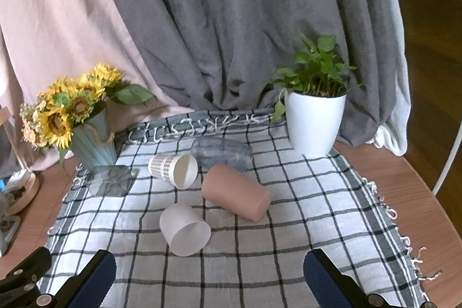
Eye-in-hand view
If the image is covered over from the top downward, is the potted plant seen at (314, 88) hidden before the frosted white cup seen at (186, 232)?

yes

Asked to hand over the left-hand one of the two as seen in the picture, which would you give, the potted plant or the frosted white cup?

the frosted white cup

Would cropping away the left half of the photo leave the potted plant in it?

yes

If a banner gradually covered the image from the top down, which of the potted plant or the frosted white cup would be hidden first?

the potted plant

